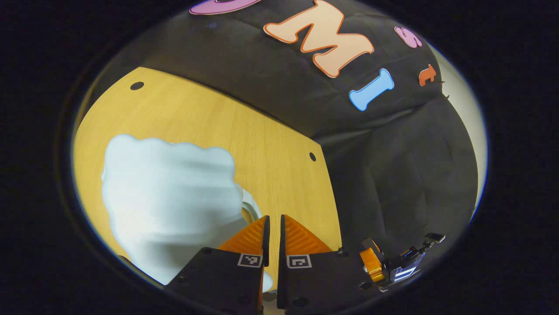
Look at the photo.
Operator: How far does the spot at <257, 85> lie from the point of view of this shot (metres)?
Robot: 0.445 metres
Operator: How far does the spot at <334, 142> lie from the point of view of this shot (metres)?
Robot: 0.834 metres
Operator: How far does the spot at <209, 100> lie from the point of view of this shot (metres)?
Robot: 0.415 metres
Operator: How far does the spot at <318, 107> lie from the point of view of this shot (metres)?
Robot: 0.574 metres
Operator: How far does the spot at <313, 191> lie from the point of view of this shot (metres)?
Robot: 0.580 metres
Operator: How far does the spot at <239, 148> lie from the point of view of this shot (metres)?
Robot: 0.418 metres
